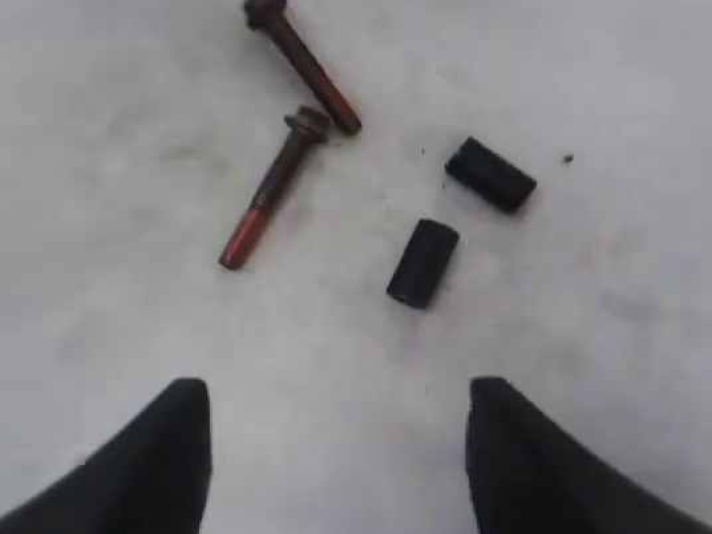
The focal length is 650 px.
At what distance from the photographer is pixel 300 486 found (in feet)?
0.828

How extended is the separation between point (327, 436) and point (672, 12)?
23.7cm

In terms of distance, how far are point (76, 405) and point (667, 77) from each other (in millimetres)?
281

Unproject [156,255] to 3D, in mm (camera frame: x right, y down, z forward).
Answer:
(-82, -5, 266)

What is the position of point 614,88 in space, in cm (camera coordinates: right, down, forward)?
(11.1, -7.7, 28.3)

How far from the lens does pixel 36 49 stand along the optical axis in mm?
281

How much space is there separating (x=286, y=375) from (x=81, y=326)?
84 mm

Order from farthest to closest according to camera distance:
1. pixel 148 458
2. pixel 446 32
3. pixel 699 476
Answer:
pixel 446 32 > pixel 699 476 > pixel 148 458

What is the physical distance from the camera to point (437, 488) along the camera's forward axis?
25.3 centimetres

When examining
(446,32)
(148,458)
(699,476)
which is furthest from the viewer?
(446,32)

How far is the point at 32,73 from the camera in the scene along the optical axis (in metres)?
0.279

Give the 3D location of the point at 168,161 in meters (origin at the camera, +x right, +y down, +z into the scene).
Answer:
(-0.080, -0.045, 0.273)

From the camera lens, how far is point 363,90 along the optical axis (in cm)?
28.1

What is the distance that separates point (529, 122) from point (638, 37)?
64 mm

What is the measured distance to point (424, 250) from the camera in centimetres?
25.4

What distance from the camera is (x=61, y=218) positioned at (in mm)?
268

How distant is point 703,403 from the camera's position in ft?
0.855

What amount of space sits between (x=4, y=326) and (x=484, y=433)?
0.220 meters

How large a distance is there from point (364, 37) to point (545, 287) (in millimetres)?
133

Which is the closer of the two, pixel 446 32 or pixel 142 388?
pixel 142 388

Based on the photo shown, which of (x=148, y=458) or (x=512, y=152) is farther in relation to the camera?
(x=512, y=152)

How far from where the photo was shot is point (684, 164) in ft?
0.910

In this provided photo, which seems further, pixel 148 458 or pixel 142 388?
pixel 142 388
